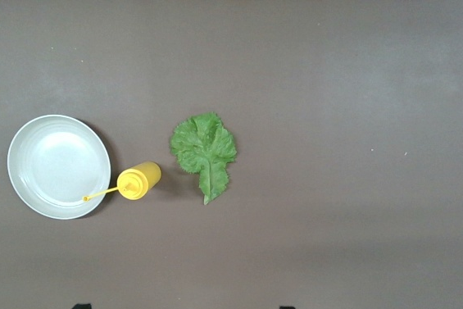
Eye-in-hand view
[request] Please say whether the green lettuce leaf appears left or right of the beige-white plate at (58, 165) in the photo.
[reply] Right
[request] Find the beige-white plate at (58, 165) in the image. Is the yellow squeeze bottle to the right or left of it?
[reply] Right
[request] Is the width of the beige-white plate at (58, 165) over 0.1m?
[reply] Yes
